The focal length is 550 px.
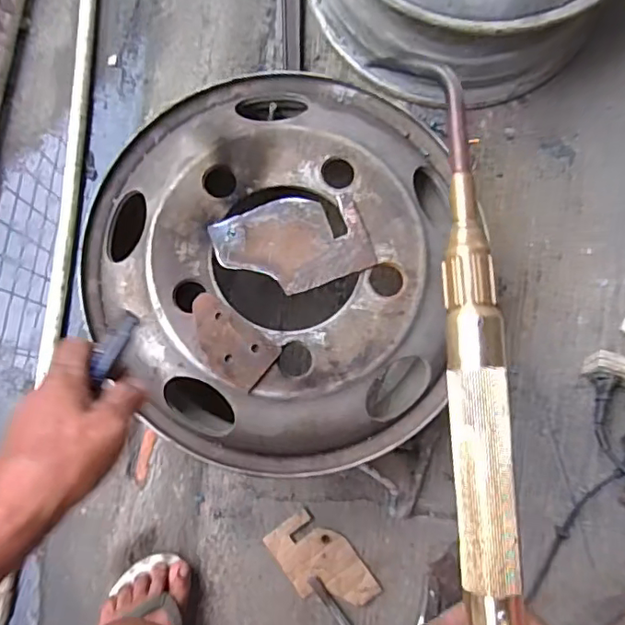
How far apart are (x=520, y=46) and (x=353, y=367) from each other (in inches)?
20.37

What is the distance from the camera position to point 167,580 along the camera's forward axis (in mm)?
665

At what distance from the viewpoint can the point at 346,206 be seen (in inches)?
22.61

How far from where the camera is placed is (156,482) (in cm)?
71.1

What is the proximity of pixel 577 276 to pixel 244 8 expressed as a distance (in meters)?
0.617

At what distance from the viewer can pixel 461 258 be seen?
0.269 metres

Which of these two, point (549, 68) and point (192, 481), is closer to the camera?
point (192, 481)

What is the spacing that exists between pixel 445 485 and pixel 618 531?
0.238 metres

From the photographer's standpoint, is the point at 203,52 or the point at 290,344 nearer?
the point at 290,344

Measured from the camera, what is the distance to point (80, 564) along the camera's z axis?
0.687 meters

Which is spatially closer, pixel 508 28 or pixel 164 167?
pixel 164 167

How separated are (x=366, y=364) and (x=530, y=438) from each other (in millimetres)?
341

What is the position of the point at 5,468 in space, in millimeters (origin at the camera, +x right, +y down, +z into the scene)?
(-174, 89, 297)

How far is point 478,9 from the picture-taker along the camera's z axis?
26.88 inches

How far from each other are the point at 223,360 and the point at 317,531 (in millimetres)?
323

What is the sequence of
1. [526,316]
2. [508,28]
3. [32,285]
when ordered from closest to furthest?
[508,28] < [526,316] < [32,285]

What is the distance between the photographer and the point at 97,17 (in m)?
0.845

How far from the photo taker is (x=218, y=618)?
69.5 centimetres

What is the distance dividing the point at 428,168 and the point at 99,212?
0.360m

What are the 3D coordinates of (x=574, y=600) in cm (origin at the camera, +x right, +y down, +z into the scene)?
(33.6, 37.1, 68.5)

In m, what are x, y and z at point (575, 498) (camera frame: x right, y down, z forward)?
(0.354, 0.252, 0.733)

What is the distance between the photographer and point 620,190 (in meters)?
0.818

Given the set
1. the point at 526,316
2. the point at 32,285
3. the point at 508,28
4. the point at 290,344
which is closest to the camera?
the point at 290,344
